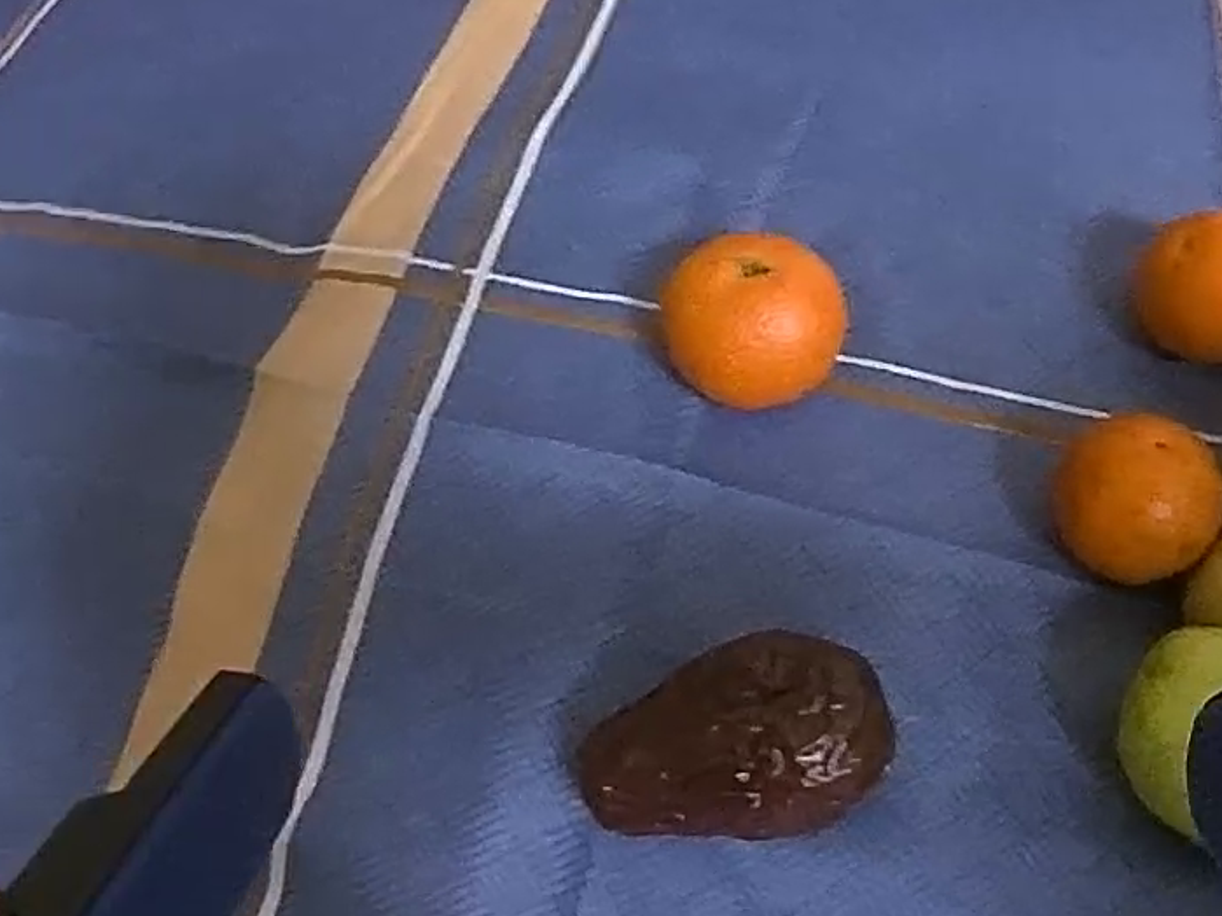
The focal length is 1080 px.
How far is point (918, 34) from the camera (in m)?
0.298
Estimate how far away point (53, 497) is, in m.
0.223
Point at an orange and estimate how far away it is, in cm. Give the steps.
Position in the image: (749, 308)
Edges: (661, 320), (845, 320)
Apparent span = 845 - 661 = 184 px
True span: about 3.8 cm
Depth = focal length * true span / apparent span = 1080 * 3.8 / 184 = 22.3 cm
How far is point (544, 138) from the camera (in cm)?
27.9
